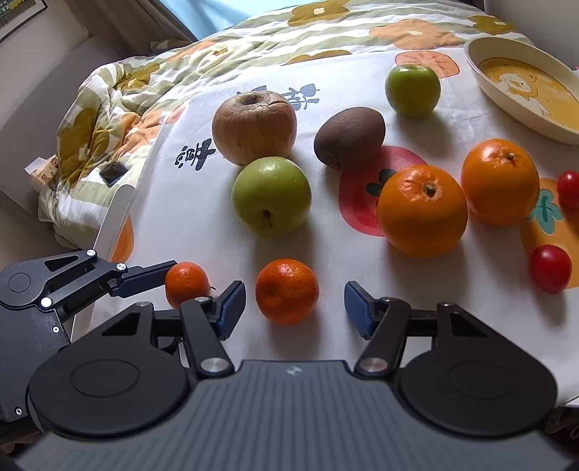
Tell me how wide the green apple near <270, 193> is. The green apple near <270, 193> is roughly 5.4 cm across.
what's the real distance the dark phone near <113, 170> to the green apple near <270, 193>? The distance separating the dark phone near <113, 170> and the green apple near <270, 193> is roughly 79.0 cm.
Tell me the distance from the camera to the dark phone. The distance from the camera to the dark phone is 71.2 cm.
